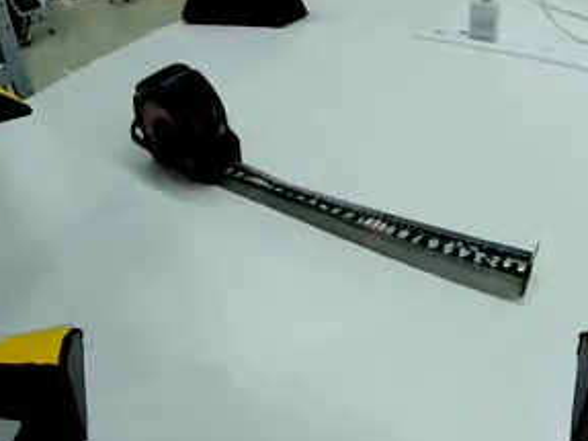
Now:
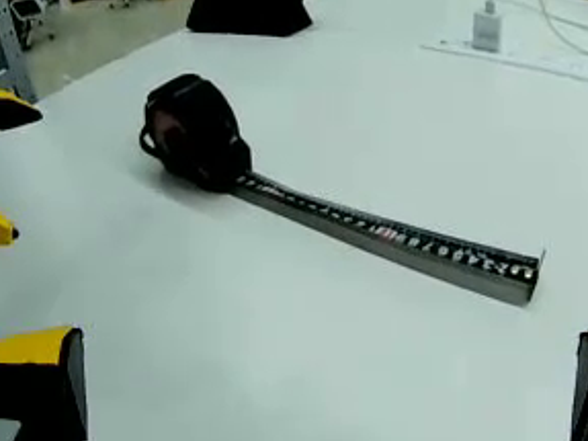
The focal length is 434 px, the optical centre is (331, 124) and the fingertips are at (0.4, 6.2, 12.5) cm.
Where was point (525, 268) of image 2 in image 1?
[518, 262]
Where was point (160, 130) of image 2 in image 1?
[149, 121]
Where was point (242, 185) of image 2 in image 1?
[231, 177]
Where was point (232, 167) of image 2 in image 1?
[220, 158]
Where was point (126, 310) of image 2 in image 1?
[117, 303]
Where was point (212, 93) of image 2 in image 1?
[199, 82]
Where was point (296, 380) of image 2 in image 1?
[281, 375]
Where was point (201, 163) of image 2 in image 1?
[188, 153]
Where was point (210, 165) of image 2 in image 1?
[196, 155]
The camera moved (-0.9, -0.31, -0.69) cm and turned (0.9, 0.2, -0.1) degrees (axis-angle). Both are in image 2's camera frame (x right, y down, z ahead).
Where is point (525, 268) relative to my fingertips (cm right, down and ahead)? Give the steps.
Match in image 1: (518, 262)
Lens distortion: too large to triangulate
Estimated depth ≈ 23.1 cm
Right of the camera ≈ 11.6 cm
Down from the camera ≈ 8.6 cm
Offset = (right, down, depth) - fingertips = (11.6, 8.6, 23.1) - (0.4, 6.2, 12.5) = (11.2, 2.4, 10.6) cm
Between the fingers? no
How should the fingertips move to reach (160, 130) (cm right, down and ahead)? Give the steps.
Match in image 1: (149, 121)
Lens distortion: too large to triangulate
Estimated depth ≈ 34.1 cm
Right of the camera ≈ -14.2 cm
Down from the camera ≈ 0.5 cm
Offset = (right, down, depth) - fingertips = (-14.2, 0.5, 34.1) - (0.4, 6.2, 12.5) = (-14.6, -5.7, 21.6) cm
Between the fingers? no
